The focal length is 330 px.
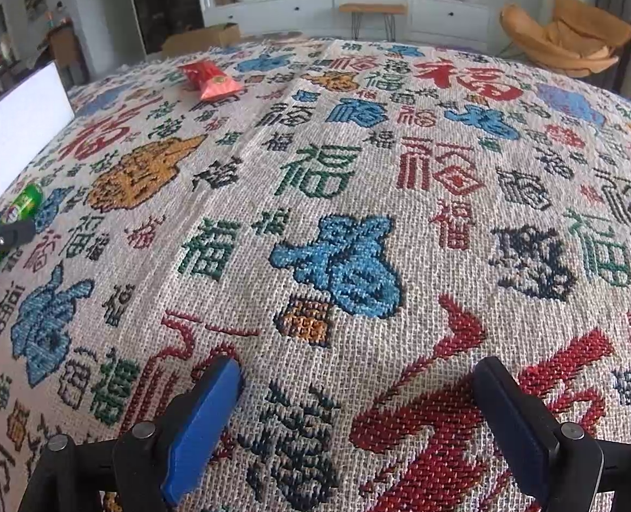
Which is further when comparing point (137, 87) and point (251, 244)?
point (137, 87)

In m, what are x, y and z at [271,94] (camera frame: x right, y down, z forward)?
(-0.044, -0.149, 0.283)

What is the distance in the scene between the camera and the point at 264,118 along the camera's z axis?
0.812 ft

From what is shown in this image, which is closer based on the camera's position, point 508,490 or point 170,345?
point 508,490

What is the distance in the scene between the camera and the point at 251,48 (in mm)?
418

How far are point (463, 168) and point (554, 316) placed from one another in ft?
0.356

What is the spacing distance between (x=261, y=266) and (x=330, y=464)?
0.292 feet

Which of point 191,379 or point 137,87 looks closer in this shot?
point 191,379

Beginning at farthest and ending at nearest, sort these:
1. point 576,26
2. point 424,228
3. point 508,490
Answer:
point 576,26 > point 424,228 > point 508,490

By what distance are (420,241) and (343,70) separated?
0.814ft

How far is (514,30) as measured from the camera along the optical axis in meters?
1.198

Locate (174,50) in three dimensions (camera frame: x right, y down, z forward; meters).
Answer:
(-1.228, -1.725, 2.250)

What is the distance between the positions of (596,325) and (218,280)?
0.578 ft

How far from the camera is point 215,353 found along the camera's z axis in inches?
4.92

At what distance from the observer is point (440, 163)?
0.191 m

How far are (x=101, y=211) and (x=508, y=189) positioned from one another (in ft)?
0.874

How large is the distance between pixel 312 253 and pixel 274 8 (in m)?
2.870

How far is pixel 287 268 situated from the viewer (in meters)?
0.147

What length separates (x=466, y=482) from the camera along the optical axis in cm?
8.2

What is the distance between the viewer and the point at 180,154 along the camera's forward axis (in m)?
0.230

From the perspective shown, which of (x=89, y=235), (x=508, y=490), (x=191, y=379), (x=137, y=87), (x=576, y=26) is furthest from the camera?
(x=576, y=26)

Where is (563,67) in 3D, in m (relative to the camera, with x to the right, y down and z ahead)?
(1.159, -0.948, 1.093)

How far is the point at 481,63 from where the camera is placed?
0.335m
